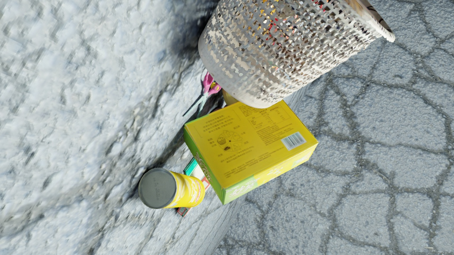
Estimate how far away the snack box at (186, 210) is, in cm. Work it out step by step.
Edges: (207, 179), (179, 214)
True span across the view ≈ 11.4 cm
Span in the image = √((207 − 179)² + (214 − 179)²) = 45 px
Focal length ≈ 330 px
Depth = focal length × true span ÷ span in the image = 330 × 11.4 ÷ 45 = 83.6 cm
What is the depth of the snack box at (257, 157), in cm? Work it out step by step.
Edges: (202, 171), (300, 119)
True span across the view ≈ 21.4 cm
Span in the image = √((300 − 202)² + (171 − 119)²) = 111 px
Depth = focal length × true span ÷ span in the image = 330 × 21.4 ÷ 111 = 63.6 cm
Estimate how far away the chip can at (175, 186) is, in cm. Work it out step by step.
Edges: (138, 188), (204, 188)
True span across the view ≈ 13.2 cm
Span in the image = 204 − 138 = 66 px
Depth = focal length × true span ÷ span in the image = 330 × 13.2 ÷ 66 = 66.0 cm
